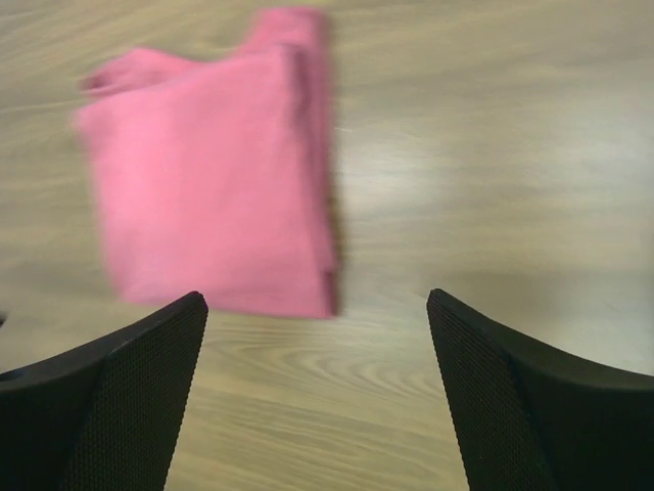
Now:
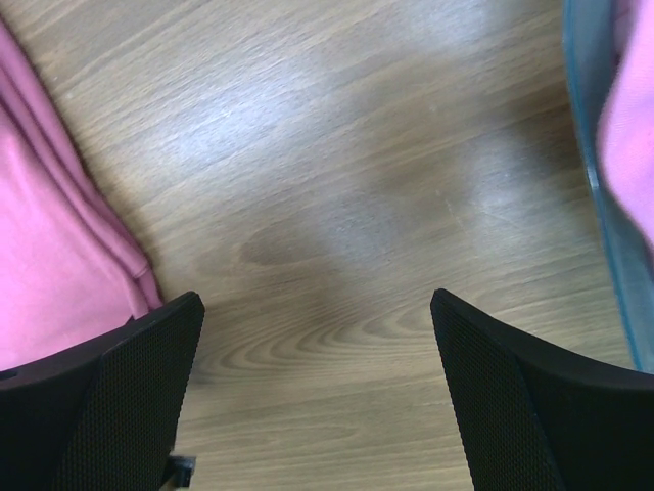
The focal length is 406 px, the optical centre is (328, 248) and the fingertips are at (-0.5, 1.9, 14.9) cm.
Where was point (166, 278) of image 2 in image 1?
[347, 283]
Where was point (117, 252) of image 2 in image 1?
[319, 246]
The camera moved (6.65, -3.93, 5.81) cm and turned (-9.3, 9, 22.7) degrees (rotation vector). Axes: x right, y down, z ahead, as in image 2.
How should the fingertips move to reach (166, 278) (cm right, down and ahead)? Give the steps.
In image 1: (347, 283)
Lens distortion: small
Corrected for the turn = (347, 283) rotated by (9.3, -9, -22.7) degrees = (284, 221)
Disparity in x = 284 - 166 = 118 px
Pixels from centre = 284 - 328 = -44 px
Depth = (focal length * move right - pixels from centre * move ahead) / disparity = (406 * 6.65 - (-44) * 5.81) / 118 = (2699.9 - (-255.64)) / 118 = 2955.54 / 118 = 25.0 cm
Right of the camera ≈ -10.2 cm
Down from the camera ≈ 1.9 cm
From the fingertips = (right, down, depth) - fingertips = (-10.2, 1.9, 25.0) - (-0.5, 1.9, 14.9) = (-9.7, 0.0, 10.1) cm
Between the fingers? no
